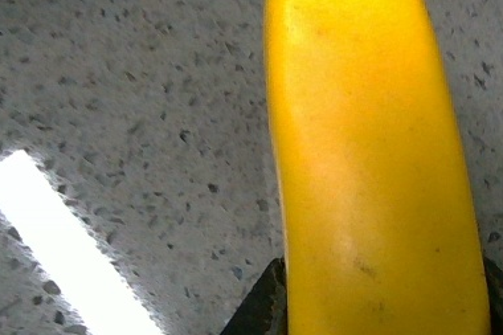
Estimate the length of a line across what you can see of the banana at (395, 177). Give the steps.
Physical size ≈ 2.9 cm
Opposite edges: (279, 183), (465, 174)
Size in the image = √((465 - 279)² + (183 - 174)²) = 186 px
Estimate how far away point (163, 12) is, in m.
0.12
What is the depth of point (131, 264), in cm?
11.0
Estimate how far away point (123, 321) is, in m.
0.11
